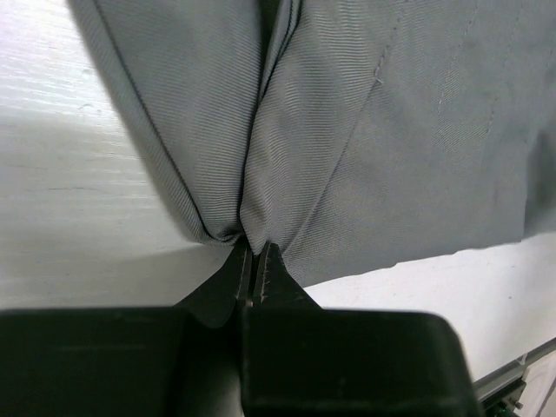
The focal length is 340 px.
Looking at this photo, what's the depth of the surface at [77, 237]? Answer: Looks like 114 millimeters.
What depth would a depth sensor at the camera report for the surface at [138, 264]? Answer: That's 129 millimeters.
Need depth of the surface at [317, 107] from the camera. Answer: It's about 131 millimeters away.
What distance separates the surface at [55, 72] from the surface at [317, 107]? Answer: Roughly 88 millimeters.
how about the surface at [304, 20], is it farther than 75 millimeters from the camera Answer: yes
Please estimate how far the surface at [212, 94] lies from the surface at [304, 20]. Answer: Close to 42 millimeters.
